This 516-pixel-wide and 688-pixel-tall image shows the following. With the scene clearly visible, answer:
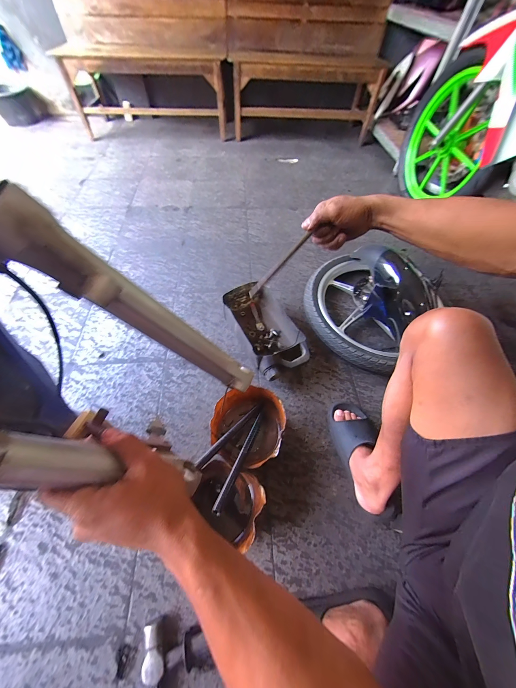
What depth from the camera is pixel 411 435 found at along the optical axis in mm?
402

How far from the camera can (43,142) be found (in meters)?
1.558

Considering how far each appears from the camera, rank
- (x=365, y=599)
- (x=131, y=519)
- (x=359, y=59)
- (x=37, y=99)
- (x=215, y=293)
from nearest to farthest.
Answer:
(x=131, y=519) → (x=365, y=599) → (x=215, y=293) → (x=359, y=59) → (x=37, y=99)

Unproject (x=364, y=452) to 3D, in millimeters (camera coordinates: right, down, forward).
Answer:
(253, 259, 578)

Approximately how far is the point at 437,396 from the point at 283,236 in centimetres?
97.9

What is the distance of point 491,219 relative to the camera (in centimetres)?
32.6

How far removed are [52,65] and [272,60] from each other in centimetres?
149.4

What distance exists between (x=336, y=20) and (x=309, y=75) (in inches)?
20.16

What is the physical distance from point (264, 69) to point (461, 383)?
2.032 metres

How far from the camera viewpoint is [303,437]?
2.208 ft

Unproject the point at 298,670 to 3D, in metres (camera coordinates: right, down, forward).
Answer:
(0.031, 0.249, 0.185)

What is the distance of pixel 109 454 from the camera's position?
232 mm

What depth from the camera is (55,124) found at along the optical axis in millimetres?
1730

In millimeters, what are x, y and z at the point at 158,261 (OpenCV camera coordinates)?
(-420, -346, 1025)

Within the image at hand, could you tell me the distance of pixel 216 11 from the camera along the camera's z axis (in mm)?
1403

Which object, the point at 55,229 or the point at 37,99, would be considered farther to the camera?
the point at 37,99

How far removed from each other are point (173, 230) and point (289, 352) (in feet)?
2.753

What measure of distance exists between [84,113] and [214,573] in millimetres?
2289

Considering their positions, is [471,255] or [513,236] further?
[471,255]

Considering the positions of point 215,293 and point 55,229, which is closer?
point 55,229

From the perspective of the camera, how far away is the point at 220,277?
986mm

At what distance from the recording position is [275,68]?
143.1cm

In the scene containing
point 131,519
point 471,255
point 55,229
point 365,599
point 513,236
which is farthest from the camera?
point 365,599
